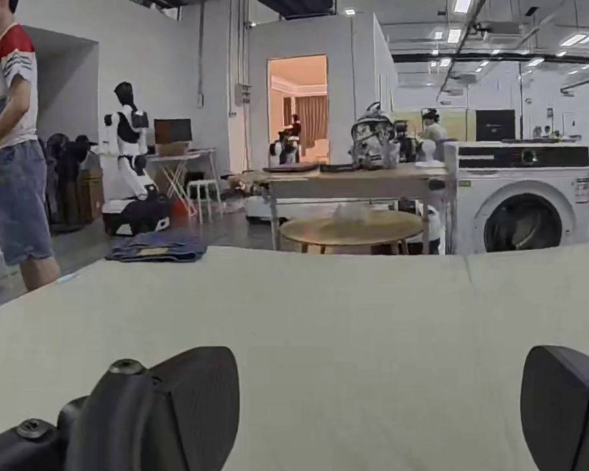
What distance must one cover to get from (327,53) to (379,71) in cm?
107.1

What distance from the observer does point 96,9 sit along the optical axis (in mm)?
4132

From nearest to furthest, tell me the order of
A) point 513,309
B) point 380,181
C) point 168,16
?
point 513,309 → point 380,181 → point 168,16

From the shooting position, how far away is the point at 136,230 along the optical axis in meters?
3.636

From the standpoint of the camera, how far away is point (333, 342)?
0.604m

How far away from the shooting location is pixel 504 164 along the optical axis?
1.278 metres

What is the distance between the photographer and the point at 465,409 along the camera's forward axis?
0.403 m

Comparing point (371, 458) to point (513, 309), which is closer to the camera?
point (371, 458)

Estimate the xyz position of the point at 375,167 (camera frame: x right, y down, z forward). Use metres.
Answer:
(0.371, -0.313, 1.669)

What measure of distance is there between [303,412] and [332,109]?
6335 mm

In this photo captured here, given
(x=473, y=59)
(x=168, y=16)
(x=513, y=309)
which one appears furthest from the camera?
(x=473, y=59)

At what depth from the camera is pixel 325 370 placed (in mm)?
531

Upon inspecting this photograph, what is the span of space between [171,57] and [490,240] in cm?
592.9

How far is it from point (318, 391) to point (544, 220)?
1.360 meters

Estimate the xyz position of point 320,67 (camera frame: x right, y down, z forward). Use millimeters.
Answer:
(389, -3048, 6349)

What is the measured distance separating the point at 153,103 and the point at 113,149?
2.232 meters

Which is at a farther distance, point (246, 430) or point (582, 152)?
point (582, 152)

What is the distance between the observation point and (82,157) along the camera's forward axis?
407.4 cm

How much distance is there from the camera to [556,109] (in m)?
6.377

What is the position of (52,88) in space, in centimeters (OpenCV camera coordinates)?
(-372.6, -196.6, 461.4)

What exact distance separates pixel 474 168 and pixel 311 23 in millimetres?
5816

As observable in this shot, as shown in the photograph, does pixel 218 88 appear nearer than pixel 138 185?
No

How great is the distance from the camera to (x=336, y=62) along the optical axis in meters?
6.016
